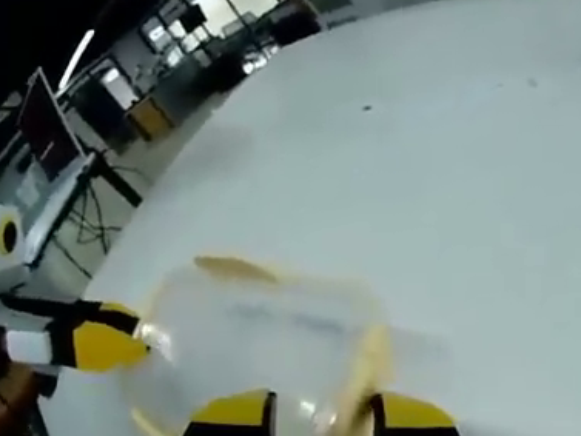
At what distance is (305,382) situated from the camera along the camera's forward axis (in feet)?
0.637

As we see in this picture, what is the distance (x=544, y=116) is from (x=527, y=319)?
0.211 m

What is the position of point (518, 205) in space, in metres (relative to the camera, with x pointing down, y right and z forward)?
(-0.013, 0.162, 0.193)

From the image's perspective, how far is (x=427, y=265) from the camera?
0.206 meters

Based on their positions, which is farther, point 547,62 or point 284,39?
point 284,39

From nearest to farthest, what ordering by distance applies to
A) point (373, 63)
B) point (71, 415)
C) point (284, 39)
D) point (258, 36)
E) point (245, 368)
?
point (245, 368), point (71, 415), point (373, 63), point (284, 39), point (258, 36)

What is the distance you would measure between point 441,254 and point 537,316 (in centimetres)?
8.0

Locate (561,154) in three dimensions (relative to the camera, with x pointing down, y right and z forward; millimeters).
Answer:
(-60, 218, 196)

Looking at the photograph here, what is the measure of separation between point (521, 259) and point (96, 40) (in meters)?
6.583

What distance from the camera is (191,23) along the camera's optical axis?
13.094 ft

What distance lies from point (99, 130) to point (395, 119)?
5777mm

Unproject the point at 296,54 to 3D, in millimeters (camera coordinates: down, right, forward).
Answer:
(-472, 10, 858)

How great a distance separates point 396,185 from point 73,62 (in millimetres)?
6532

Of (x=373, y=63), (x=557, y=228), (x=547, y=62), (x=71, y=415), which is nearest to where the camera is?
(x=557, y=228)

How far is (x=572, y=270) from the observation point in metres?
0.141

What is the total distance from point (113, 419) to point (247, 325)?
0.208m

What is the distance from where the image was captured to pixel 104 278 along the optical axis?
0.522m

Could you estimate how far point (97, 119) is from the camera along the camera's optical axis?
4.748 m

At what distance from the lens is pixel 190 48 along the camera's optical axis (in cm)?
458.9

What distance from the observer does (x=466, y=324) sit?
164mm

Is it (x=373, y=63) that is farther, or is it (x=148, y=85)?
(x=148, y=85)

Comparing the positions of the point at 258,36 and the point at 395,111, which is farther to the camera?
the point at 258,36

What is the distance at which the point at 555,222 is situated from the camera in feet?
0.550
